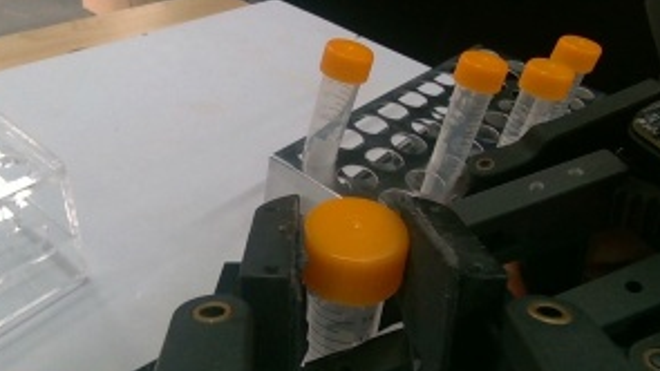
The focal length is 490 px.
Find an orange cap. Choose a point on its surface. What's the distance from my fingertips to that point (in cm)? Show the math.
Where the fingertips would meet: at (343, 257), depth: about 11.2 cm
Orange cap: at (354, 231), depth: about 9.6 cm
Ahead = object depth - fingertip depth = 9.6 - 11.2 = -1.6 cm
Right of the fingertips: about 0.1 cm
Down from the fingertips: about -0.6 cm
Total distance = sqrt(ahead^2 + right^2 + down^2) = sqrt((-1.6)^2 + 0.1^2 + (-0.6)^2) = 1.7 cm
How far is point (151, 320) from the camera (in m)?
0.24
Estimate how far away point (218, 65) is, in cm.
44.2
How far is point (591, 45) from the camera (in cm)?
23.8
